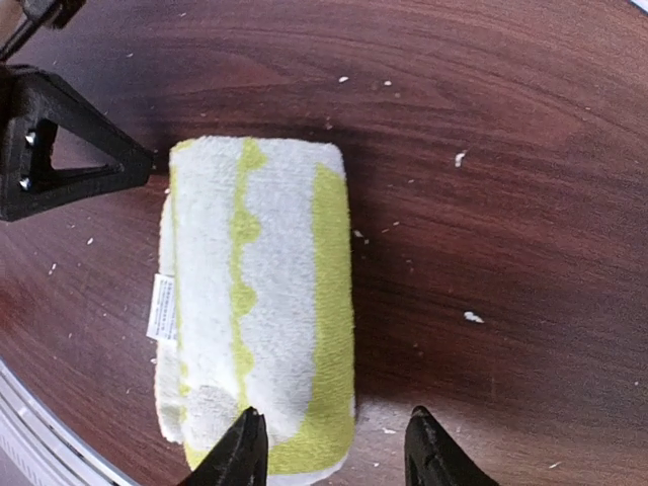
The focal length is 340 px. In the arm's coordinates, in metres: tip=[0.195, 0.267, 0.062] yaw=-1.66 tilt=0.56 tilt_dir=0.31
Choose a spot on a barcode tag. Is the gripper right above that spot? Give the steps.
Barcode tag: at (163, 328)
Going straight down, the gripper lands at: (349, 399)
Gap right in the picture ~ -0.086 m
Gap up in the picture ~ 0.020 m
Picture right, in the arm's axes = (cos(yaw), sin(yaw)) = (cos(-1.66), sin(-1.66)) = (-0.089, -0.996)
Picture up, in the arm's axes = (-sin(yaw), cos(yaw)) = (0.996, -0.089)
Move = gap right * picture right + gap up * picture up = -0.086 * (-0.089, -0.996) + 0.020 * (0.996, -0.089) = (0.028, 0.084) m
Goal = tip + move = (0.195, 0.267) + (0.028, 0.084) = (0.223, 0.351) m
Distance to move = sqrt(0.028**2 + 0.084**2) = 0.089 m
Lined up (within 0.02 m)? 0.089 >= 0.02, so no
